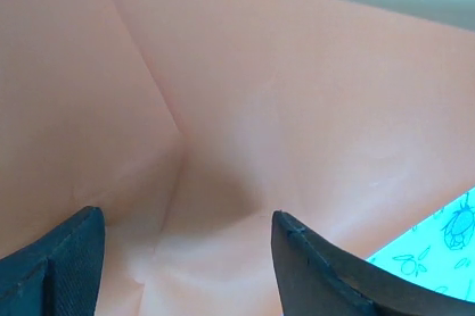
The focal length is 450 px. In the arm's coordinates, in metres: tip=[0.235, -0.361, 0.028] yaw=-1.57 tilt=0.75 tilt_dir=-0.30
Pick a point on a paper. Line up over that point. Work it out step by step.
Paper: at (29, 69)
Spot straight below the gripper: (174, 205)
Gap right in the image ≈ -0.049 m
Gap up in the image ≈ 0.050 m
Image right, in the arm's axes = (cos(yaw), sin(yaw)) = (cos(-1.57), sin(-1.57)) = (0.001, -1.000)
Image up, in the arm's axes = (-sin(yaw), cos(yaw)) = (1.000, 0.001)
Move = gap right · image right + gap up · image up = -0.049 · (0.001, -1.000) + 0.050 · (1.000, 0.001) = (0.050, 0.049) m
Target = tip + move = (0.235, -0.361) + (0.050, 0.049) = (0.285, -0.312) m
Length of the move = √(0.050² + 0.049²) = 0.070 m
Lined up already (within 0.02 m)? 0.070 ≥ 0.02, so no
